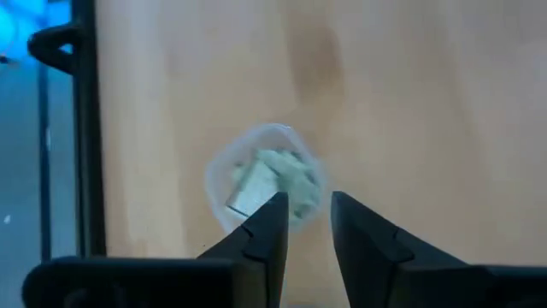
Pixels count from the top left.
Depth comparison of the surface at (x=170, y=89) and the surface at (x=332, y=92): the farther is the surface at (x=170, y=89).
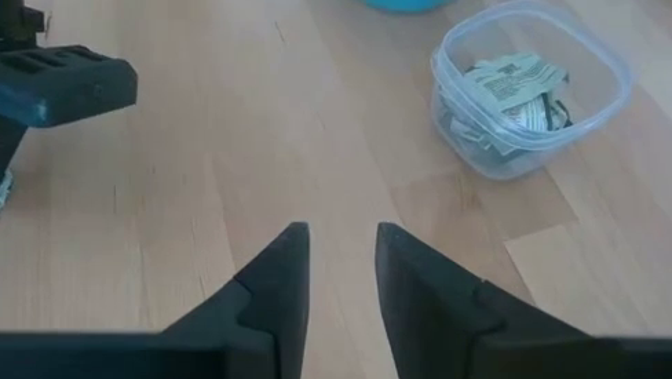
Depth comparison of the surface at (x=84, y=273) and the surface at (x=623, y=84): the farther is the surface at (x=623, y=84).
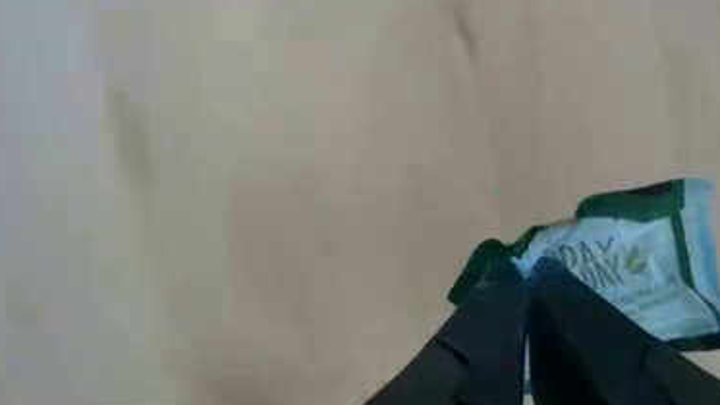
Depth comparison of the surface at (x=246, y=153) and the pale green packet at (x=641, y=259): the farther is the surface at (x=246, y=153).
